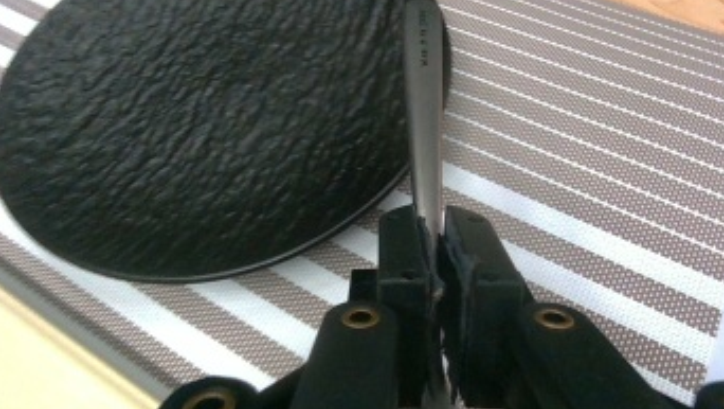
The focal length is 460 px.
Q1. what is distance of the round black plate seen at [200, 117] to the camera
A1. It's roughly 0.220 m from the lens.

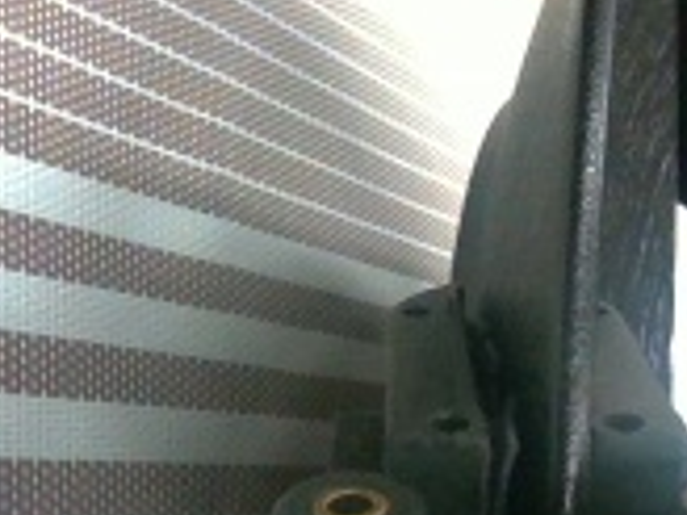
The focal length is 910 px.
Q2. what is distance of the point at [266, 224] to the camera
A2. It's roughly 0.227 m from the lens.

